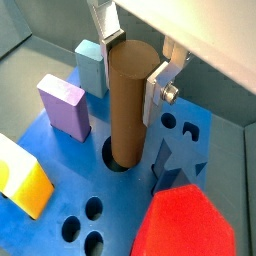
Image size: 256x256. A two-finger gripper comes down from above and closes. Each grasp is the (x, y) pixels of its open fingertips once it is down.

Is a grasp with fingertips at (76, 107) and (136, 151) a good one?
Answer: No

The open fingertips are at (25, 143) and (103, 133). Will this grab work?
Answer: No

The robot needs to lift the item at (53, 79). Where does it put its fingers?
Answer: [[31, 114], [101, 107]]

